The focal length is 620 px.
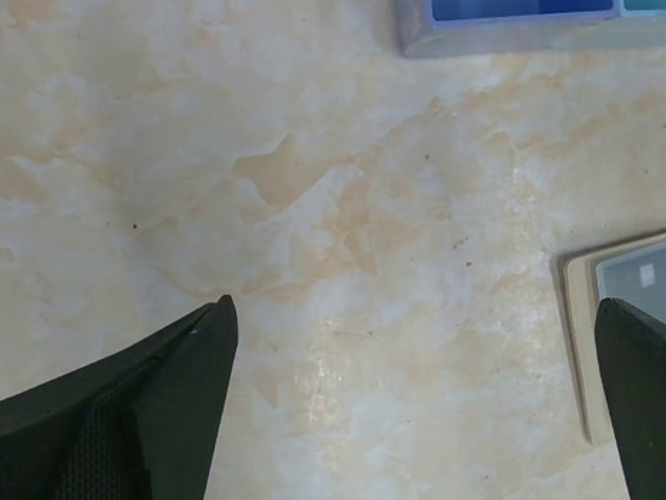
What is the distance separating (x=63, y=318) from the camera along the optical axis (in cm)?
28.8

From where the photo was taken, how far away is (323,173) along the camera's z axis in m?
0.289

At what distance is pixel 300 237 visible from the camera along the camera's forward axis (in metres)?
0.291

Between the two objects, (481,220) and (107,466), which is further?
(481,220)

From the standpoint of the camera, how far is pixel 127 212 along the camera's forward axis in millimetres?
285

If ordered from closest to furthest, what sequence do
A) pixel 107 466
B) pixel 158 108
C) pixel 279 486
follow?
pixel 107 466 → pixel 158 108 → pixel 279 486

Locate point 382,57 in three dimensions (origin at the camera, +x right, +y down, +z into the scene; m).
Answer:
(0.024, -0.090, 0.284)

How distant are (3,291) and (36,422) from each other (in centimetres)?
22.8

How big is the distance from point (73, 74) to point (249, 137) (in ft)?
0.254

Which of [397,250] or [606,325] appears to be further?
[397,250]

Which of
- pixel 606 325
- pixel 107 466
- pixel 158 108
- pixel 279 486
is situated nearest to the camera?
pixel 107 466

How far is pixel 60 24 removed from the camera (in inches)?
10.80

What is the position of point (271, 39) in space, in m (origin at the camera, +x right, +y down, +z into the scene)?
(-0.027, -0.095, 0.281)

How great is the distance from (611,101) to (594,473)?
0.197 m

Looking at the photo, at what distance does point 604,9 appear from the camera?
23.6 centimetres

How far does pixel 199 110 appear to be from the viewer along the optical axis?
28.2cm

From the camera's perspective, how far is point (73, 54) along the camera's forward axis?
0.905 ft

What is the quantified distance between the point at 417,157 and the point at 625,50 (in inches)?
4.77

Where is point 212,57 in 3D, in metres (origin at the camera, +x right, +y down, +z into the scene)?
(-0.052, -0.085, 0.280)

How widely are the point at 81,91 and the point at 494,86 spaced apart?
186 mm

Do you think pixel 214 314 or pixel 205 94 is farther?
pixel 205 94

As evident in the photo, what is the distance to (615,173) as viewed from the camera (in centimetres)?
29.9

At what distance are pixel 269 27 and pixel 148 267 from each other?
0.120 meters
